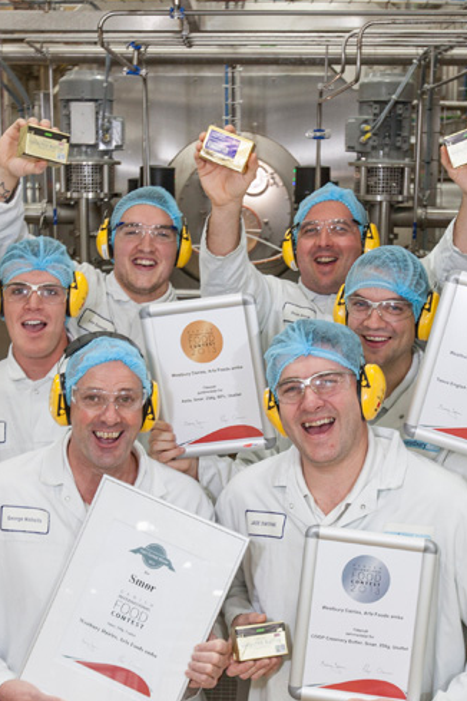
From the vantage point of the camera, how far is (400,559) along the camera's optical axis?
5.41 feet

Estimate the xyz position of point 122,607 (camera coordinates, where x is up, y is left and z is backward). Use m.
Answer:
(-0.45, 0.19, -1.67)

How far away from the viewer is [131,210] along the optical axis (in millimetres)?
2589

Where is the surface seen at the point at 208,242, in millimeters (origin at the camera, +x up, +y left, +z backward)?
(275, 65, -2523)

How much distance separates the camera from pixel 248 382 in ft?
6.99

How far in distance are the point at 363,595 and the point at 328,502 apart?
22 centimetres

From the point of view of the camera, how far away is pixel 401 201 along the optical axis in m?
3.93

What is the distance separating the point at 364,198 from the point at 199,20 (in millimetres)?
1014

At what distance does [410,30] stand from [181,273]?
191cm

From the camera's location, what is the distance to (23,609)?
1796mm

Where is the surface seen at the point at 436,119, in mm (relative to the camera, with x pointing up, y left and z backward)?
(1076, -948, -4651)

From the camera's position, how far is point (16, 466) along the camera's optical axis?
1866 millimetres

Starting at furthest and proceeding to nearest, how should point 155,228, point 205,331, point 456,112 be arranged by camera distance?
1. point 456,112
2. point 155,228
3. point 205,331

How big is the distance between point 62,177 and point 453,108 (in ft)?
7.37

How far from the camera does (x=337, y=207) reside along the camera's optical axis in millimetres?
2645

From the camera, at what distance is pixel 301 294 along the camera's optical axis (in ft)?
9.02

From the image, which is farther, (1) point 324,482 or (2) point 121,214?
(2) point 121,214

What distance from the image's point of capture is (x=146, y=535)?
1.68m

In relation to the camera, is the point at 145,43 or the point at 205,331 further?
the point at 145,43

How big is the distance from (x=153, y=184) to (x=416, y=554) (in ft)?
10.0

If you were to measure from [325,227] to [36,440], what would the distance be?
3.16ft

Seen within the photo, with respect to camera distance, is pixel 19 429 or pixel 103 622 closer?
pixel 103 622

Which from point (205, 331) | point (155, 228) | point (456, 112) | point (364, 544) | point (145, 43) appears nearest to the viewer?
point (364, 544)
